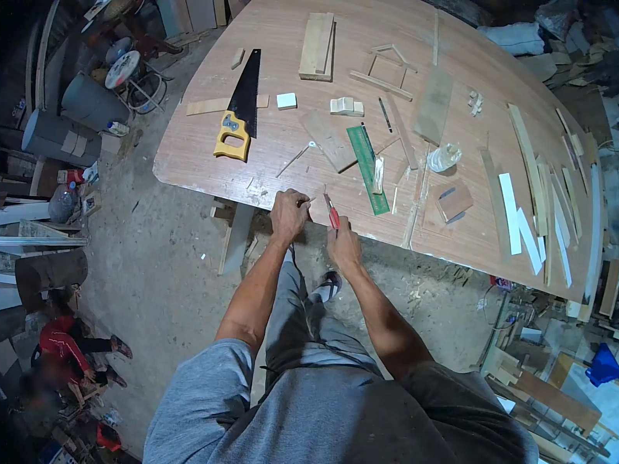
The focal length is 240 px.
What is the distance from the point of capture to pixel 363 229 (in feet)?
1.990

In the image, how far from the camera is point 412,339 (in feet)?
1.155

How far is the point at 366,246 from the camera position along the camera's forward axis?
133.6 cm

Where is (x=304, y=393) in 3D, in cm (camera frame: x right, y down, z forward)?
(-1.3, 24.1, 29.9)

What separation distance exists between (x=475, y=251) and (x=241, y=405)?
2.465 ft

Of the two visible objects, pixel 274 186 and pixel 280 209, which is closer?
pixel 280 209

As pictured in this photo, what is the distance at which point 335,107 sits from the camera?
596 millimetres

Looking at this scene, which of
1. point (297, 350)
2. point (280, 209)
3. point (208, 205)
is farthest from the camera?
point (208, 205)

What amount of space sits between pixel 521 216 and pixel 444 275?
0.871m

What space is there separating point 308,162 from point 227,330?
1.483ft

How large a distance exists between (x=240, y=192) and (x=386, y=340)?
0.491m

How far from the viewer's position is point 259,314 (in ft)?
1.253

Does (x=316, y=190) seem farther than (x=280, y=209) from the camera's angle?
Yes

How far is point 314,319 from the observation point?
1091 millimetres

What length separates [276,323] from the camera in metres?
0.737

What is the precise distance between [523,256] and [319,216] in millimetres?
778

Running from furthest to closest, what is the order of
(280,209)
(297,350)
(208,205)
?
(208,205), (297,350), (280,209)

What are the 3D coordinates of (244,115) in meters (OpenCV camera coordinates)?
(-0.188, -0.327, 0.599)

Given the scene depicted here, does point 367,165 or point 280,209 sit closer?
point 280,209

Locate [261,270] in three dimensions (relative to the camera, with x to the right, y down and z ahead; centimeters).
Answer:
(-8.8, 7.1, 42.9)

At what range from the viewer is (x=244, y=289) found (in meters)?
0.397

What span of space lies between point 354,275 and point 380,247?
3.055 feet

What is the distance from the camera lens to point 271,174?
60.7 cm
